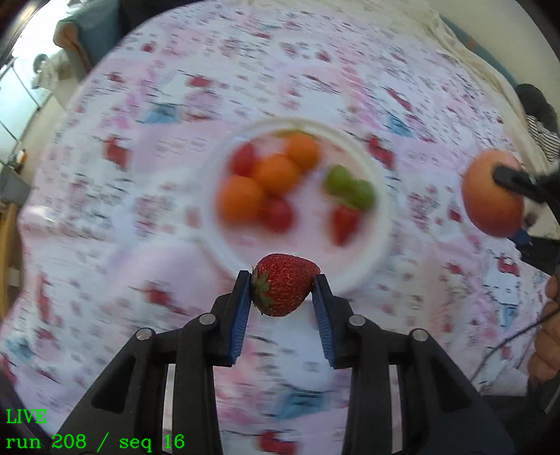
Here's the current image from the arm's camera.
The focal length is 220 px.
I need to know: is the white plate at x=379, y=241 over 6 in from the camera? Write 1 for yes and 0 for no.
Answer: 1
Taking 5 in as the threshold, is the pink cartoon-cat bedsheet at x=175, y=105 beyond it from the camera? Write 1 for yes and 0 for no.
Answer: 1
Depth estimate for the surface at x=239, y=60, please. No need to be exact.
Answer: Looks like 11 in.
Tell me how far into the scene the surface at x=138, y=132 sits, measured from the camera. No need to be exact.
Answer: The camera is 8 in from the surface at x=138, y=132.
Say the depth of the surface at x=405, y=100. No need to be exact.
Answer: Its depth is about 11 in.
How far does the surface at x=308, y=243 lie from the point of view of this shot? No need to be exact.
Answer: Roughly 8 in from the viewpoint.
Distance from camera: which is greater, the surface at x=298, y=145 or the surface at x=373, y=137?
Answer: The surface at x=373, y=137 lies farther out.
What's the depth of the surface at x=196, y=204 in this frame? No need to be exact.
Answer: About 8 in.
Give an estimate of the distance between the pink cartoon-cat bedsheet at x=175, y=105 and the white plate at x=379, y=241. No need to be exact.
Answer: Roughly 11 in.
